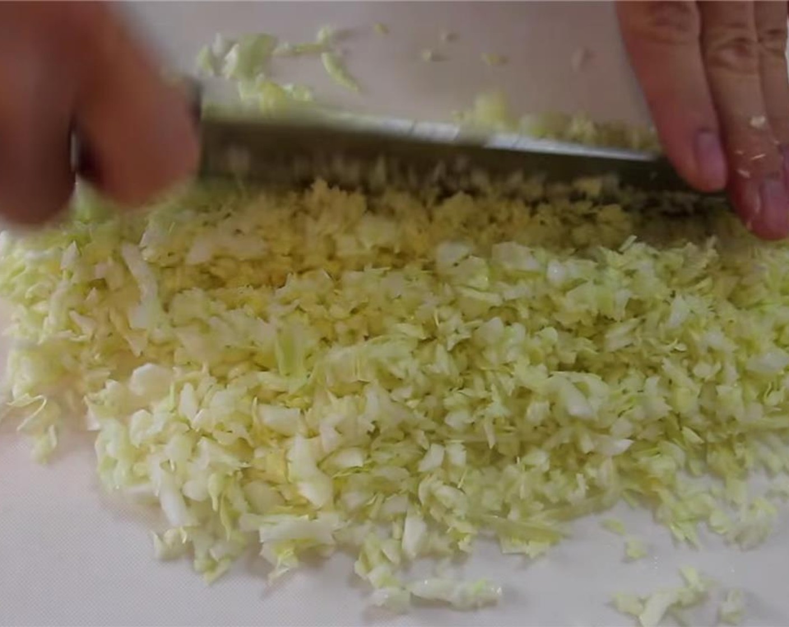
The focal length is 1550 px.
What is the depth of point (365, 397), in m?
0.450
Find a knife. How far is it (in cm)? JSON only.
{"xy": [394, 154], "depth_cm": 47.9}
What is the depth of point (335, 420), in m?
0.445
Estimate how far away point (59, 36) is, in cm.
38.2
